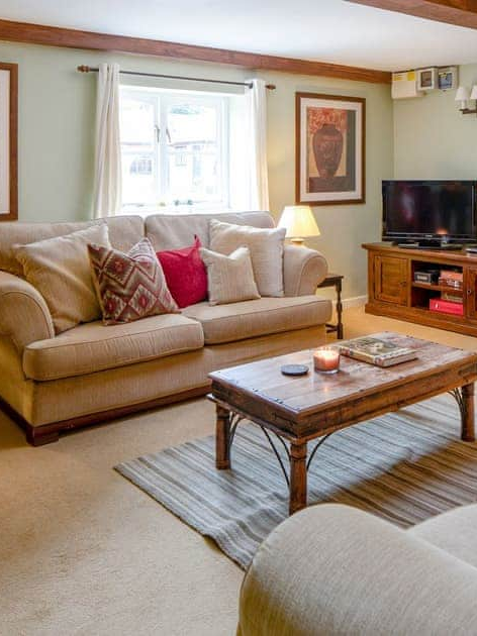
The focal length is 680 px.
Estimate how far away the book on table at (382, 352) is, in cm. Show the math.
Edge pixels: (341, 343), (412, 360)
True span ≈ 32.8 cm
Span in pixels = √((412 - 341)² + (360 - 343)²) = 73 px
Distance = focal length × true span / span in pixels = 680 × 32.8 / 73 = 305.5 cm
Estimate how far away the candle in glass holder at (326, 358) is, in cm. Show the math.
Edge pixels: (312, 360), (340, 360)
True span ≈ 11.8 cm
Span in pixels = 340 - 312 = 28 px
Distance = focal length × true span / span in pixels = 680 × 11.8 / 28 = 286.6 cm
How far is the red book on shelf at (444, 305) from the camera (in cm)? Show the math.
Edge pixels: (428, 303), (463, 310)
True span ≈ 29.0 cm
Span in pixels = √((463 - 428)² + (310 - 303)²) = 36 px
Distance = focal length × true span / span in pixels = 680 × 29.0 / 36 = 547.8 cm
